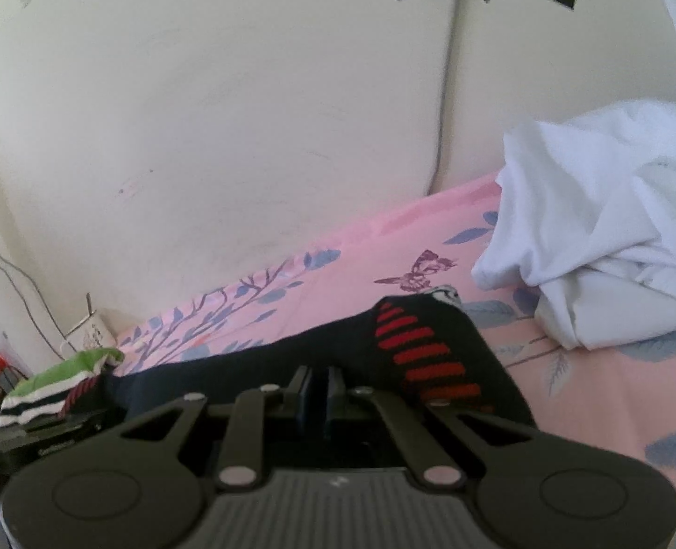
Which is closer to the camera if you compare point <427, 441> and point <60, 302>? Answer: Point <427, 441>
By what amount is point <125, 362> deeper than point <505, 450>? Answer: 41.3 cm
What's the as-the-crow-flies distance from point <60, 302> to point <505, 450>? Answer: 88.5 cm
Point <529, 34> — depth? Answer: 26.4 cm
